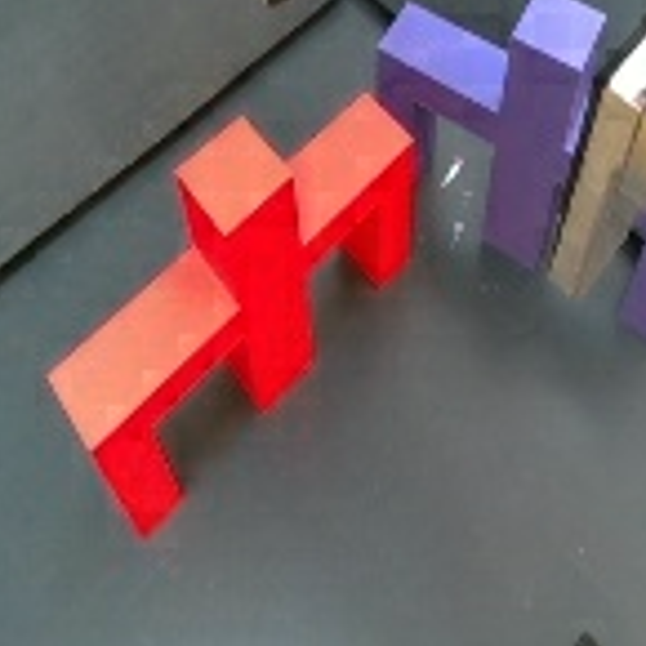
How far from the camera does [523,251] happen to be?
1.109 ft

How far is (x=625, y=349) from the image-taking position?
324 millimetres

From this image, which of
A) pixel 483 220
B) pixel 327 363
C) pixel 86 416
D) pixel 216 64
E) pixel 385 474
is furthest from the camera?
pixel 216 64

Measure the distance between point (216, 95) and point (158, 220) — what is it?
7.3cm

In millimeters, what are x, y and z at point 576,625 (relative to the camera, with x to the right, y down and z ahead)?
(101, 90, 278)

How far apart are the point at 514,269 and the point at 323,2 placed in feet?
0.59

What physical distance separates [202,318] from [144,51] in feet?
0.53

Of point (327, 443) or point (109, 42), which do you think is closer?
point (327, 443)

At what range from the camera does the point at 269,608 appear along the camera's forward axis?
0.946ft

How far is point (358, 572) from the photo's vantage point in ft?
0.96

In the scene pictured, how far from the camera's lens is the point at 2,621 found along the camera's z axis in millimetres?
294

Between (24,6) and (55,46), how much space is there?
2.0 centimetres

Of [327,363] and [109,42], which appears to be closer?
[327,363]

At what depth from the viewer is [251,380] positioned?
30.9 cm

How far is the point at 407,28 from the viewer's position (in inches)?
12.97

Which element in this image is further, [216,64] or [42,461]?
[216,64]

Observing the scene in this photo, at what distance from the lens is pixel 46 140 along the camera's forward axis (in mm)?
355

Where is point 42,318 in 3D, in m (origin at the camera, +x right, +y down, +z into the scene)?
(-0.135, -0.002, 0.350)

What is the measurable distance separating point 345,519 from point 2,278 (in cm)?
19.7

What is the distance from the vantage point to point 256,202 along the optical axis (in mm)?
244

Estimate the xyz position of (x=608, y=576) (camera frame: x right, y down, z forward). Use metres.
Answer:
(0.117, 0.078, 0.284)

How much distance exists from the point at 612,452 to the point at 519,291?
0.237ft

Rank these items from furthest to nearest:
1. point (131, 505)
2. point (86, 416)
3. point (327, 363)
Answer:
point (327, 363) > point (131, 505) > point (86, 416)
